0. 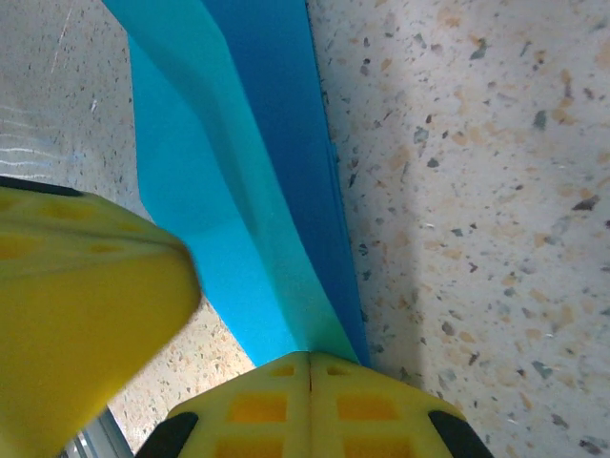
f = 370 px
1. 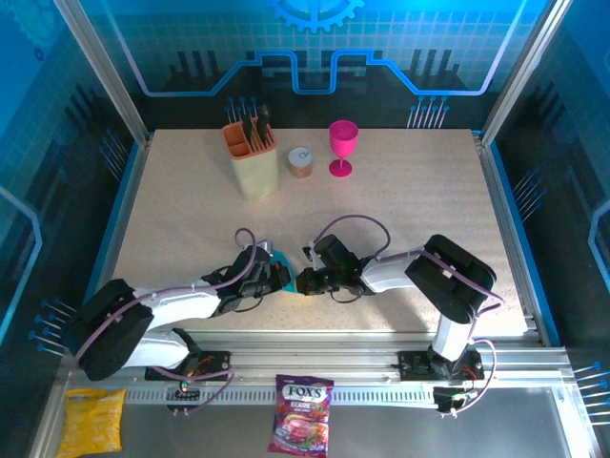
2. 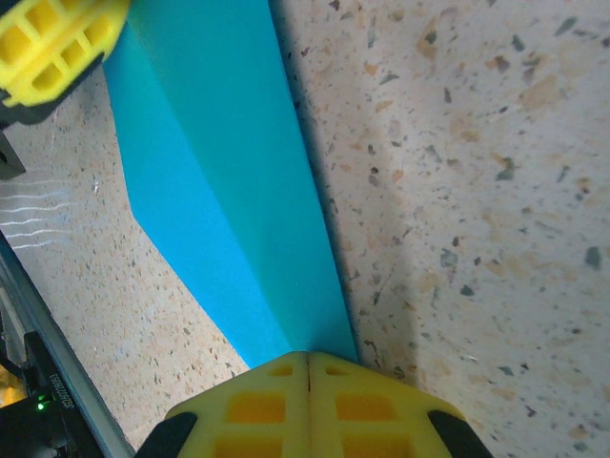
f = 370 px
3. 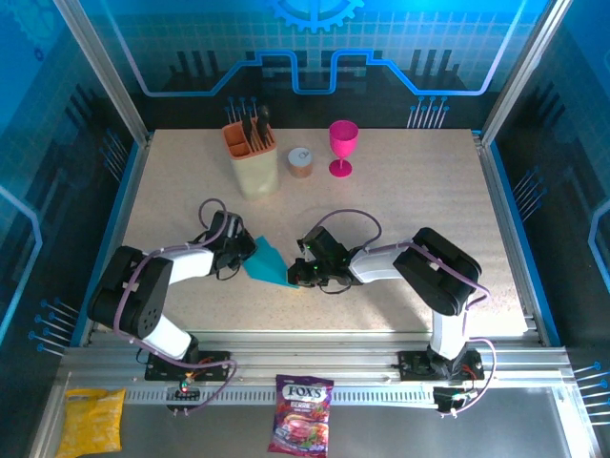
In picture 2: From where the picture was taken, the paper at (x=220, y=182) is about 10.7cm away.
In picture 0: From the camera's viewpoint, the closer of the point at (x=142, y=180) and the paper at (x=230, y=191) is the paper at (x=230, y=191).
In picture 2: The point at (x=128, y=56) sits 12.7cm from the camera.
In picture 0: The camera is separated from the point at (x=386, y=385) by 7.3cm.
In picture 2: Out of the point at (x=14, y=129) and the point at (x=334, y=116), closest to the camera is the point at (x=334, y=116).
